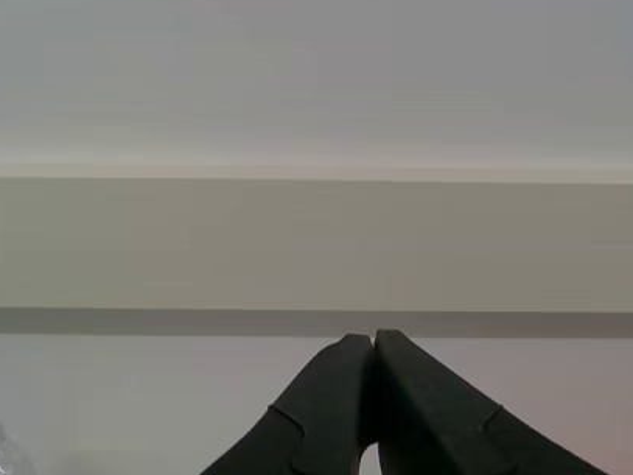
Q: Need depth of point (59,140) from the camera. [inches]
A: Around 16.0in
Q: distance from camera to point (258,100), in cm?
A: Around 40.5cm
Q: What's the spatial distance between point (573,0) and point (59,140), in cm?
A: Around 34.7cm
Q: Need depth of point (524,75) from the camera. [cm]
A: Around 40.7cm
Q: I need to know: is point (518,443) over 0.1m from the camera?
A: No
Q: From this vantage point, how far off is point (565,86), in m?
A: Around 0.410m
